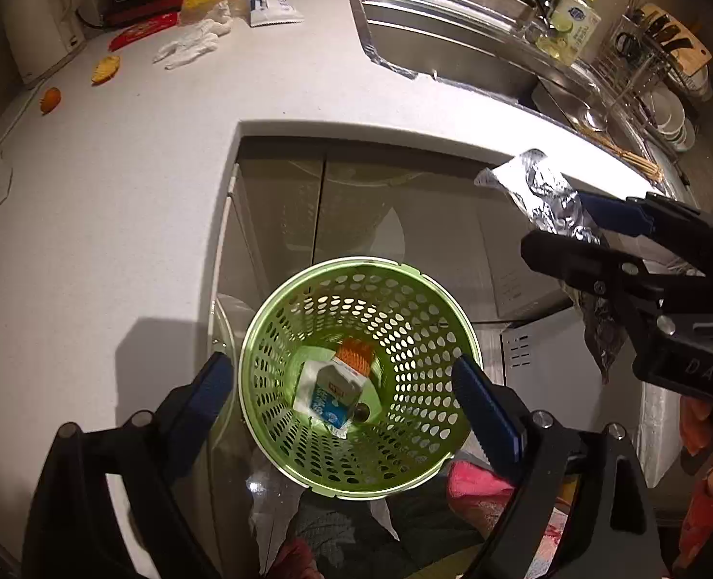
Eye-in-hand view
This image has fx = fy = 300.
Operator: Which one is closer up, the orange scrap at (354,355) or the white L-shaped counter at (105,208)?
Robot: the white L-shaped counter
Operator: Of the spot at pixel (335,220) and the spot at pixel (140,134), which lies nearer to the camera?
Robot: the spot at pixel (140,134)
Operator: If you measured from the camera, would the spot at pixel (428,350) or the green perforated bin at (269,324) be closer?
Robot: the green perforated bin at (269,324)
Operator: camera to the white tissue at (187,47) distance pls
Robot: approx. 7.8 in
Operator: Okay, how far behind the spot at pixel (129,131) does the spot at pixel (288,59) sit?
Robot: approx. 2.1 in
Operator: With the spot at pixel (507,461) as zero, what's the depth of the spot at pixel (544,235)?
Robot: approx. 1.2 in
